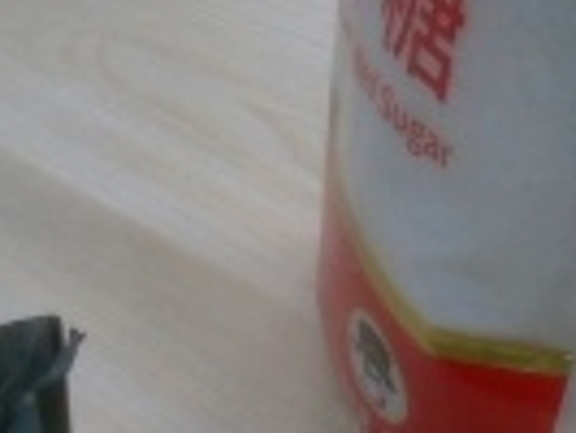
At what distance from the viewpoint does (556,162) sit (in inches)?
4.84

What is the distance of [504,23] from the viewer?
0.119 metres

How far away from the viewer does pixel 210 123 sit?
31.0 centimetres

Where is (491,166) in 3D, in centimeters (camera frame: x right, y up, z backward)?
(2.8, 0.7, -13.0)

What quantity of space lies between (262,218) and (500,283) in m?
0.139

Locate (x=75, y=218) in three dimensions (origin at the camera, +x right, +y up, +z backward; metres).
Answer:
(-0.060, -0.001, -0.269)

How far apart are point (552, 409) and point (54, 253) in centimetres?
15.7

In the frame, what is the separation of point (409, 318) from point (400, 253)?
0.011 meters

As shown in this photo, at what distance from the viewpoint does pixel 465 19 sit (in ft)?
0.407

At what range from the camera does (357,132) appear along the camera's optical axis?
158mm

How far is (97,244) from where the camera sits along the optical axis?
259 mm

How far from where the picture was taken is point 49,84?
330 mm

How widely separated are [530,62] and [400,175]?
3.3 centimetres

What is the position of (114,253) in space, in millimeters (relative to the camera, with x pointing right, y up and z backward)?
(-47, -10, -257)

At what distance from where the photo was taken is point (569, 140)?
120 millimetres

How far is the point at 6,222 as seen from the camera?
0.268m
